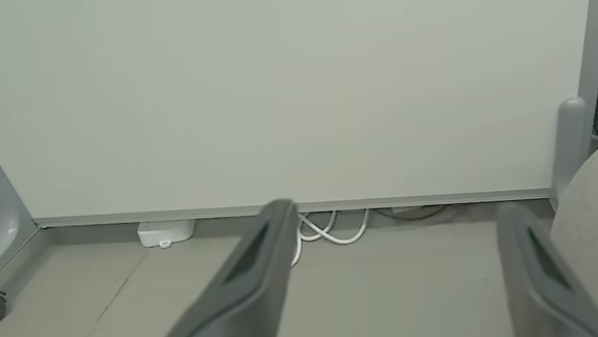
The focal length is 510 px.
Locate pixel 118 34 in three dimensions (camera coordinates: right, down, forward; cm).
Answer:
(-24.8, -18.6, 77.3)

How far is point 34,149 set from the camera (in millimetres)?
920

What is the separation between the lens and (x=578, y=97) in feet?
2.235

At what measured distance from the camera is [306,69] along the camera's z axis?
74.4cm

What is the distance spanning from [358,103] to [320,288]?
0.980 ft

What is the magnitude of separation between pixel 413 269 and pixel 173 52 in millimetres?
484

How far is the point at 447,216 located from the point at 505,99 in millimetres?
267

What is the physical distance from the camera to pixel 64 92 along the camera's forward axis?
0.844 meters

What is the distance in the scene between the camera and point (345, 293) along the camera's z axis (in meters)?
0.788

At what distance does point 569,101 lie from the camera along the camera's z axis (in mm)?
685

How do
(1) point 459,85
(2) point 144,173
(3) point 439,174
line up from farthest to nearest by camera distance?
(2) point 144,173, (3) point 439,174, (1) point 459,85

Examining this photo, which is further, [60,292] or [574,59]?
[60,292]

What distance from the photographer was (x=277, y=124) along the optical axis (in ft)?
2.640

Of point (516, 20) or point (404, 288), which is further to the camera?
point (404, 288)

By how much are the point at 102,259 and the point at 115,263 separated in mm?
35

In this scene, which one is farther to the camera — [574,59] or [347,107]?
[347,107]

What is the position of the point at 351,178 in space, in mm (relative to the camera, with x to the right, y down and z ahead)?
(86, 17, 834)

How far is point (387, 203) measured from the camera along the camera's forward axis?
849 mm

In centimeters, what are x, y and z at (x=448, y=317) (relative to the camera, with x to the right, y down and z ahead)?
(21.3, 21.7, 70.0)

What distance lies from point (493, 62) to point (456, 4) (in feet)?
0.322

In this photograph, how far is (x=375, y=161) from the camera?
0.807 meters

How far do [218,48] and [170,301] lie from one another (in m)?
0.409

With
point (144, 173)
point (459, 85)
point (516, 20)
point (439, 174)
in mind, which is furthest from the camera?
point (144, 173)
